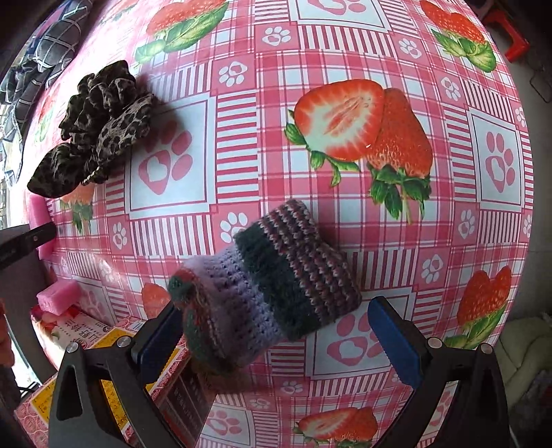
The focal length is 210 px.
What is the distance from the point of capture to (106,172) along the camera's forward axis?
112 millimetres

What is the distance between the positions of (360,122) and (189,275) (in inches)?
4.64

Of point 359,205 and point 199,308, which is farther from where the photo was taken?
point 359,205

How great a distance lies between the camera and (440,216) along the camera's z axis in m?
0.109

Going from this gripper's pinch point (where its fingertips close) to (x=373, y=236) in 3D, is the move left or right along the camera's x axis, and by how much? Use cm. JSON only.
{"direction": "right", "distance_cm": 5.4}

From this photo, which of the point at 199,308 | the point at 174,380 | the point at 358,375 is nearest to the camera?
the point at 199,308

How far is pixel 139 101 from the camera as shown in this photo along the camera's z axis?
9.2 centimetres

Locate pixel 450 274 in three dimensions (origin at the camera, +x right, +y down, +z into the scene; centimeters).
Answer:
(12.5, 3.0, 11.5)

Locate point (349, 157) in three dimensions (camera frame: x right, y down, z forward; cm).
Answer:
(3.9, -4.3, 10.9)

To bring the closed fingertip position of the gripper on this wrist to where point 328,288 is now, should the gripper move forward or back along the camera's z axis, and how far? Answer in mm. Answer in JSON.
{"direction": "back", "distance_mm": 51}

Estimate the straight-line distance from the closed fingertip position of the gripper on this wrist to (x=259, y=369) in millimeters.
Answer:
74

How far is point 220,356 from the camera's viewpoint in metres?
0.068

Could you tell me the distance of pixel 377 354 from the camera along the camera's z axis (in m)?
0.131

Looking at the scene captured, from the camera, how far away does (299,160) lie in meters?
0.112

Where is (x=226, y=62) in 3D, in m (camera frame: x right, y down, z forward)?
(-0.034, -0.111, 0.101)

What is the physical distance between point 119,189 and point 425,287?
237 mm

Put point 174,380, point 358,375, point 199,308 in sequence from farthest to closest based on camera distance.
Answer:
point 358,375 > point 174,380 > point 199,308

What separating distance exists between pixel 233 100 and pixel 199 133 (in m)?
0.029

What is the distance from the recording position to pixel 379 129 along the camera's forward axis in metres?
0.104

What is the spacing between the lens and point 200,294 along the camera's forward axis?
0.068 metres

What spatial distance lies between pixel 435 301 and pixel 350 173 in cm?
11.4

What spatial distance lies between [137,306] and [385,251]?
0.196 metres

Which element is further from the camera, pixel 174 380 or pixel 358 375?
pixel 358 375

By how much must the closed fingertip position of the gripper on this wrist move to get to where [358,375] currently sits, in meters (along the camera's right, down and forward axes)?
(0.064, 0.081, 0.008)

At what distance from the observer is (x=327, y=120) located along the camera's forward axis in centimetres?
10.6

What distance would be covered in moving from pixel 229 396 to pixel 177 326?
0.130 metres
